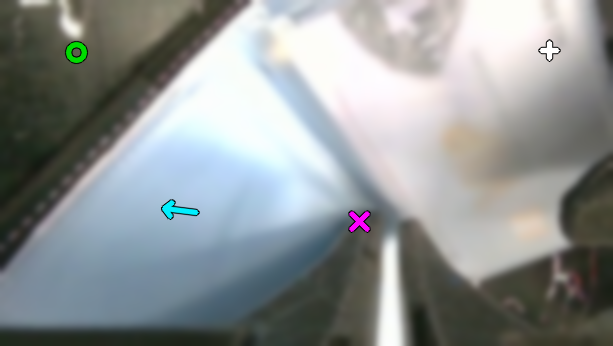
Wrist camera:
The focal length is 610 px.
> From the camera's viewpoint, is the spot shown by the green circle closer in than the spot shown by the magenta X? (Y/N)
Y
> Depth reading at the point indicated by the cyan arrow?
0.122 m
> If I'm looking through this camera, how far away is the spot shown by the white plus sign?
0.115 m
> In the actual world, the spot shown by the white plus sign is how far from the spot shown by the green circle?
0.088 m
